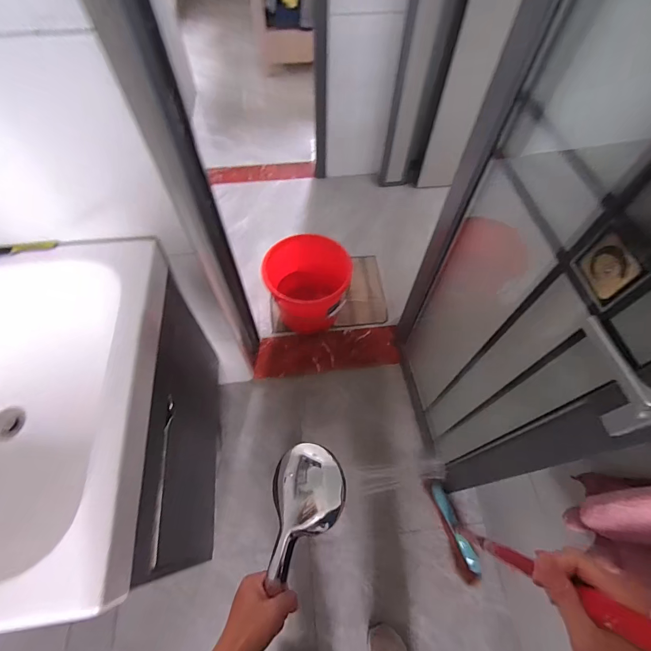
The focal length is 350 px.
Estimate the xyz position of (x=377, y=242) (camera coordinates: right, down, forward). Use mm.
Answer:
(254, -408, 1728)

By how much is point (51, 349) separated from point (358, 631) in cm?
114.1

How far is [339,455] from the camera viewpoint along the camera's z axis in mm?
1279

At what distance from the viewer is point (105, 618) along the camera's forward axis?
1023 mm

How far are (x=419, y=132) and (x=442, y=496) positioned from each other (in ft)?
5.197

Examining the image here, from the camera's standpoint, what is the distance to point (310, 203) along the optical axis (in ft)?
6.232

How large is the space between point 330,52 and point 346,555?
193.1 cm

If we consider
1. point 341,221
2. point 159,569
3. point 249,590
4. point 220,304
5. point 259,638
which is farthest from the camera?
point 341,221

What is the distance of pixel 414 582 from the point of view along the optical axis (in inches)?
42.99

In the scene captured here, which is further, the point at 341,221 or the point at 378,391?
the point at 341,221

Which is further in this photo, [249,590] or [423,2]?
[423,2]

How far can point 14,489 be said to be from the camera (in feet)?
2.248

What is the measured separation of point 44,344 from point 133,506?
0.462m

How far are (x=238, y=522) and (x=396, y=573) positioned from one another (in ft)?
1.767

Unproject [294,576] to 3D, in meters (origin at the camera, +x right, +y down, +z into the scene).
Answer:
(-0.098, 0.788, 1.109)

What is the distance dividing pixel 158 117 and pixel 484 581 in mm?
1455

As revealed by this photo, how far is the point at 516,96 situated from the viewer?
1.984ft

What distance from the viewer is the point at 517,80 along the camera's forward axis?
0.586m

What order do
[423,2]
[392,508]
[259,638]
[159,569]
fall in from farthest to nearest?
[423,2] → [392,508] → [159,569] → [259,638]

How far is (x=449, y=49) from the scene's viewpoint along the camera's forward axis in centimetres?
142.7

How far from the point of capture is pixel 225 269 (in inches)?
39.11

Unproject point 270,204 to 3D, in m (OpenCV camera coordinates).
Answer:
(-0.281, -0.618, 1.804)
